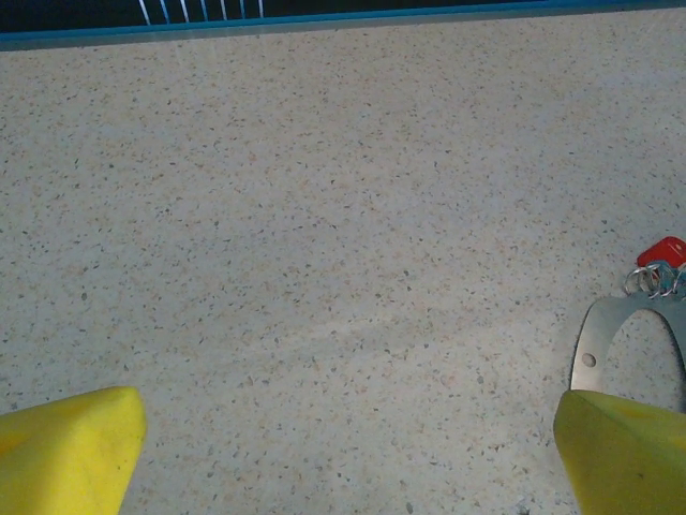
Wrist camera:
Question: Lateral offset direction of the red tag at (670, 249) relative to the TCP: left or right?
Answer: Right.

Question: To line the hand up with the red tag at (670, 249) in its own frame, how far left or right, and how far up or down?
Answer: 233mm to the right; 59mm down.

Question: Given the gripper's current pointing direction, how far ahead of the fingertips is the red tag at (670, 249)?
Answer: 207mm.

